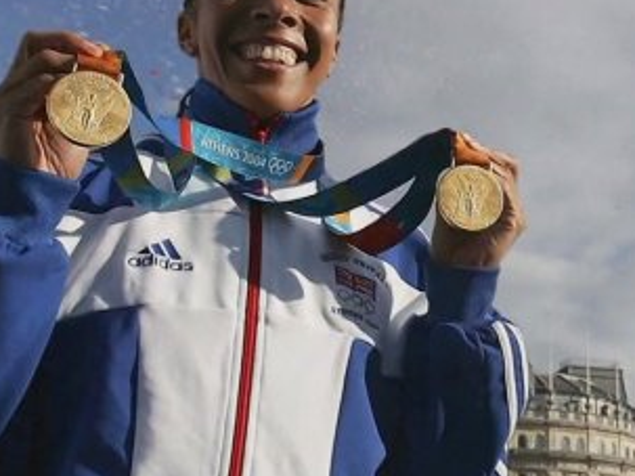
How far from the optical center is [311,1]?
8.65 feet

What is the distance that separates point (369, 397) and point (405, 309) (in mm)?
264

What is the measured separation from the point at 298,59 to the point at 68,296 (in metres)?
0.82

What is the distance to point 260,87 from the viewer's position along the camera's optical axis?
2.54 meters

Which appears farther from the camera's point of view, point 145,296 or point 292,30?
point 292,30

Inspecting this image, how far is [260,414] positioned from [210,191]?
563 mm

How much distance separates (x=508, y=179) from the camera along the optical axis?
240 centimetres

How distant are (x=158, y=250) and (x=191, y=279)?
0.09 m

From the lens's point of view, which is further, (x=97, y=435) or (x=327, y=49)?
(x=327, y=49)

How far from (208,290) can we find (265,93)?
59cm

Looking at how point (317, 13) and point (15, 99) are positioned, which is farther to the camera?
point (317, 13)

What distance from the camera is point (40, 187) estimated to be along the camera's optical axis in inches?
79.1

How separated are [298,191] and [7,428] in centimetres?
77

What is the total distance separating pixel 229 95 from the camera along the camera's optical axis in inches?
100

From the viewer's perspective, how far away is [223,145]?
233 centimetres

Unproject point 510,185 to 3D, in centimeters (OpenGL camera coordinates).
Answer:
(44, 12, -239)

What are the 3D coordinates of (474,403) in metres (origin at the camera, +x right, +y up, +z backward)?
(0.33, -0.35, -2.22)

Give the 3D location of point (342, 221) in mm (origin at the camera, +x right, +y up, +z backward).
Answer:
(59, 36, -2367)

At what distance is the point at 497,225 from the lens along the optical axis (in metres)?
2.35

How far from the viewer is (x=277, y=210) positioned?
2.35m

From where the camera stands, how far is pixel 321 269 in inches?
90.9
